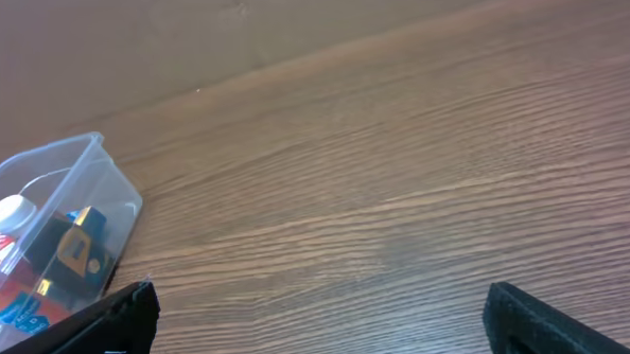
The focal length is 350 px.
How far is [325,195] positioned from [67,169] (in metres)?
0.302

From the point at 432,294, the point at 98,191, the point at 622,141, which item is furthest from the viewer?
the point at 98,191

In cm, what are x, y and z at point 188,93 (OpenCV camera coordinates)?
(-23.0, -15.1, 62.5)

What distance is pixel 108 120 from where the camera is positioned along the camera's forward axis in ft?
2.120

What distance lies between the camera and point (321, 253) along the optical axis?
11.76 inches

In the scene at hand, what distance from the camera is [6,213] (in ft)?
0.899

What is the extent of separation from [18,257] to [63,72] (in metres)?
0.485

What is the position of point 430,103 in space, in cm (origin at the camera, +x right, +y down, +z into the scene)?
(13.5, -8.7, 40.3)

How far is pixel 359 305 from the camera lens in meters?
0.256

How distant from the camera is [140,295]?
88mm

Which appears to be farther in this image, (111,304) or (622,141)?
(622,141)

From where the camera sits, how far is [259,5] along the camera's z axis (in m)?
0.553

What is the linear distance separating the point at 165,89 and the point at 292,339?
1.808ft

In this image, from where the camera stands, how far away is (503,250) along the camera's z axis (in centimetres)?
25.4

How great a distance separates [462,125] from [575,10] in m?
0.273

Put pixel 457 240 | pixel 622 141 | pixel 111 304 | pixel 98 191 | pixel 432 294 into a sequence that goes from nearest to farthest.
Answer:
pixel 111 304, pixel 432 294, pixel 457 240, pixel 622 141, pixel 98 191

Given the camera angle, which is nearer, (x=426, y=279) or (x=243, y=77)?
(x=426, y=279)

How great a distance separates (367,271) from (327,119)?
0.740 feet

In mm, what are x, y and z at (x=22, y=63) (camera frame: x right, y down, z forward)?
(-515, -201, 602)

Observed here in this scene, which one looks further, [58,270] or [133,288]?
[58,270]

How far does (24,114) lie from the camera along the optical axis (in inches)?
26.40

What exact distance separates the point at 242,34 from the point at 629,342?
596mm

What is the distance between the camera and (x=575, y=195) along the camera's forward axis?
0.268 m
